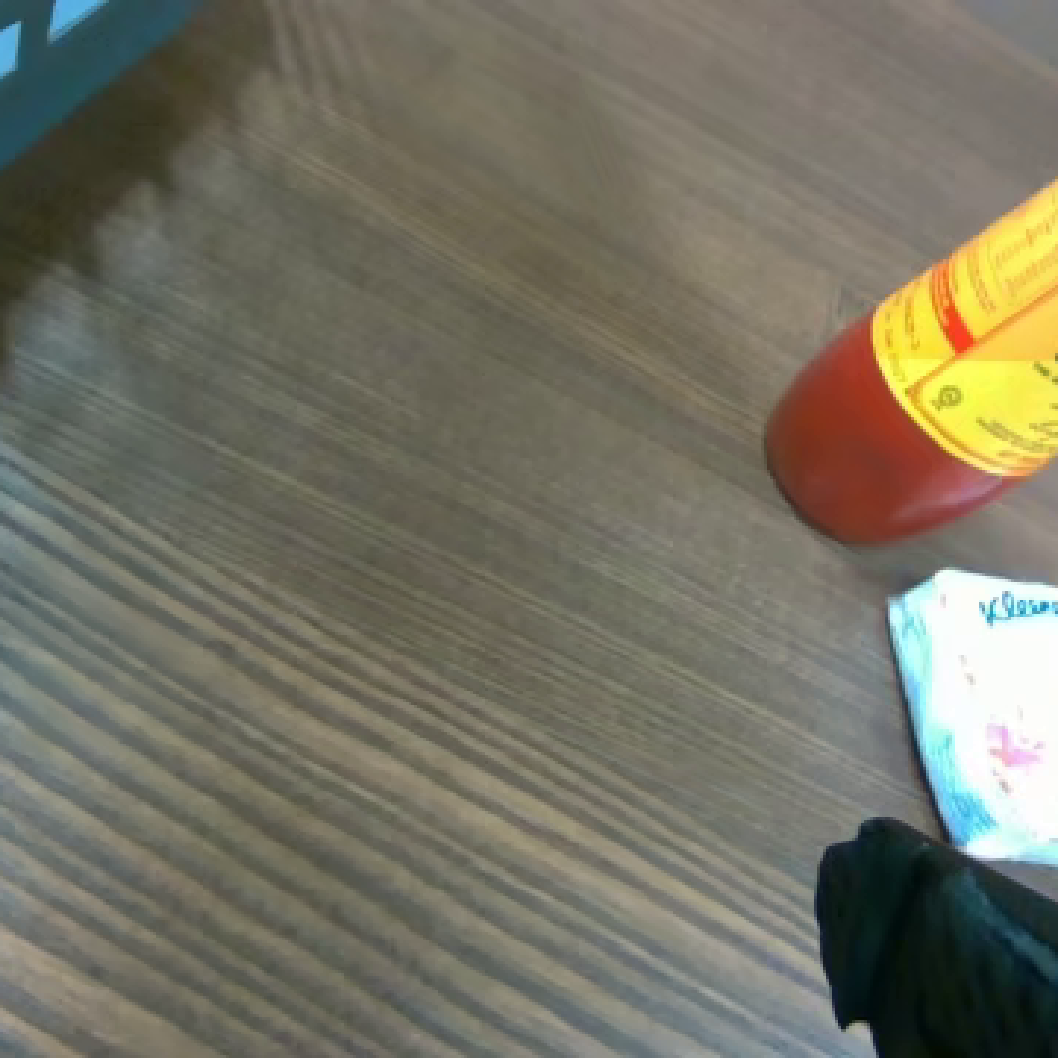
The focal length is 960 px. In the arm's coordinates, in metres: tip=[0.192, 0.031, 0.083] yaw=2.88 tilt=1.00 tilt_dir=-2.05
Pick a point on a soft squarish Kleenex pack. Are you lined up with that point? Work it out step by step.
Soft squarish Kleenex pack: pixel (1047, 774)
Spot straight below the gripper: (217, 954)
Offset right in the image ≈ 0.197 m
Offset up in the image ≈ 0.045 m
Image right, in the arm's axes = (cos(yaw), sin(yaw)) = (cos(2.88), sin(2.88)) = (-0.966, 0.259)
Image up, in the arm's axes = (-sin(yaw), cos(yaw)) = (-0.259, -0.966)
Move = offset right · image right + offset up · image up = 0.197 · (-0.966, 0.259) + 0.045 · (-0.259, -0.966) = (-0.202, 0.008) m
Goal = tip + move = (0.192, 0.031) + (-0.202, 0.008) = (-0.010, 0.039) m
Distance to move = √((-0.202)² + 0.008²) = 0.202 m
Lined up (within 0.02 m)? 0.202 ≥ 0.02, so no
